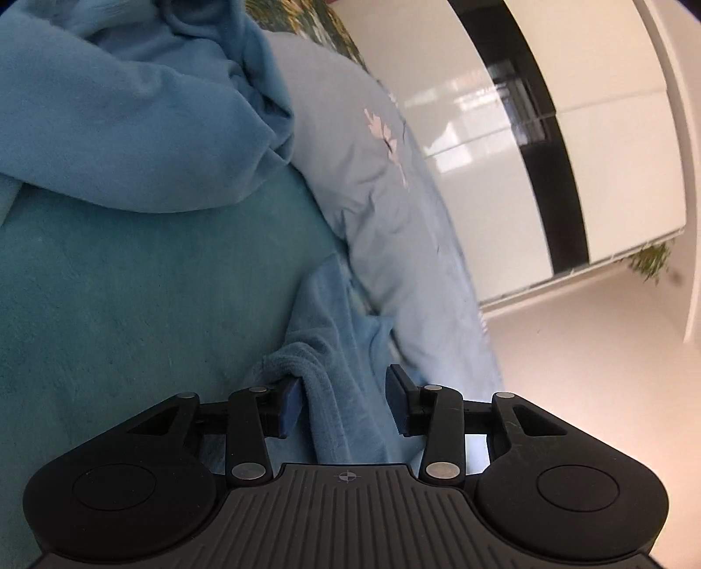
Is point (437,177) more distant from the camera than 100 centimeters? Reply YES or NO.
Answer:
YES
